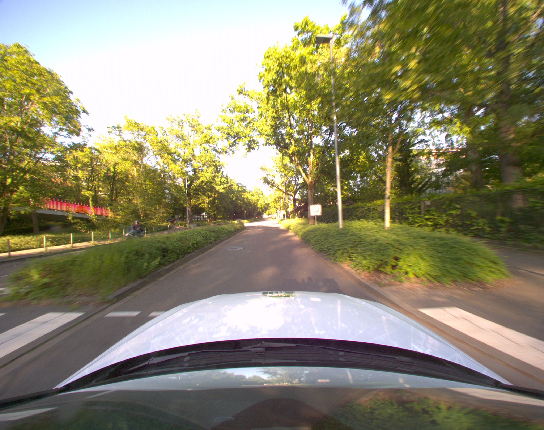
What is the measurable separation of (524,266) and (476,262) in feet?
5.87

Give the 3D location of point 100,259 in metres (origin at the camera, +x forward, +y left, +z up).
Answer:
(4.24, 3.66, -0.94)

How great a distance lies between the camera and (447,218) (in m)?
9.87

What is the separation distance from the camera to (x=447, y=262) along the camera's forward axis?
4267 mm

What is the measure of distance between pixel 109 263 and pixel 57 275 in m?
0.85

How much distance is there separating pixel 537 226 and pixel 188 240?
11.5 meters

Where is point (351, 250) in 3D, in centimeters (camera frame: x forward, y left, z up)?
(575, -213, -102)

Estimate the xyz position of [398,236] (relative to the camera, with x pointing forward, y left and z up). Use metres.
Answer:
(4.95, -2.98, -0.55)

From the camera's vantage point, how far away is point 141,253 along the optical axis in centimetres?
525

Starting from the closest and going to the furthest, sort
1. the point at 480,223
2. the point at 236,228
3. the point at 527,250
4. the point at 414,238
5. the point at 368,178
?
1. the point at 414,238
2. the point at 527,250
3. the point at 480,223
4. the point at 236,228
5. the point at 368,178

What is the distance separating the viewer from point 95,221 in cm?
2174

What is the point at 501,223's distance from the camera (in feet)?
21.5

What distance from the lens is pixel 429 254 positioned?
436cm

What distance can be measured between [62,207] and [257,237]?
22.8m

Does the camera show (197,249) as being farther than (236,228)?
No

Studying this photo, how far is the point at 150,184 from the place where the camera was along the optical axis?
26909 mm

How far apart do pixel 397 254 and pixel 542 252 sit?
15.4ft

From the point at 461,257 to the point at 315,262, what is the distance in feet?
12.0

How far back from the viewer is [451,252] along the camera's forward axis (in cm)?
440

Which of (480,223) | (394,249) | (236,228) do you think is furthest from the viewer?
(236,228)

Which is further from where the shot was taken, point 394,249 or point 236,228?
point 236,228

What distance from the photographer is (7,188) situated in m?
12.7

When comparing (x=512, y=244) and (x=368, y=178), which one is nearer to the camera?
(x=512, y=244)
